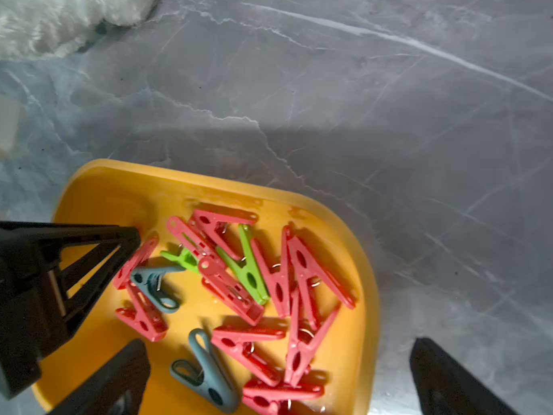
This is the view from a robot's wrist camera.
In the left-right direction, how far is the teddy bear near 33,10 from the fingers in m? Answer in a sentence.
Lining my fingers up with the teddy bear near 33,10 takes a sideways move of 0.194 m to the left.

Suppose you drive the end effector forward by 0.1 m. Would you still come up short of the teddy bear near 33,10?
yes

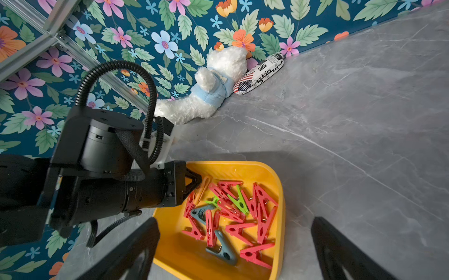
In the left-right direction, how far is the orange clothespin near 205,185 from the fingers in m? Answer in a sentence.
Lining my fingers up with the orange clothespin near 205,185 takes a sideways move of 0.057 m to the left.

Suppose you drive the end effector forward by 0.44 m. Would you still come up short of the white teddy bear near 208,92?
no

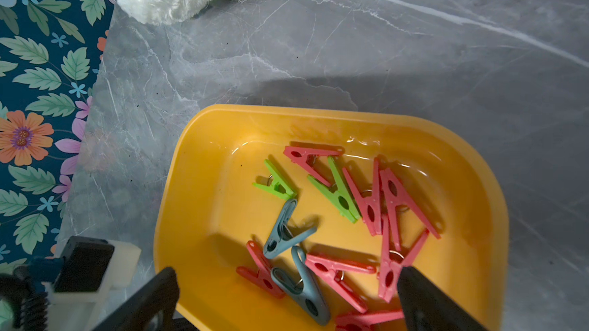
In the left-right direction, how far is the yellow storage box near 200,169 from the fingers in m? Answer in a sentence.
Lining my fingers up with the yellow storage box near 200,169 takes a sideways move of 0.088 m to the left.

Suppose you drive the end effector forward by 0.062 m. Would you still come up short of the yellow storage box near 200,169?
yes

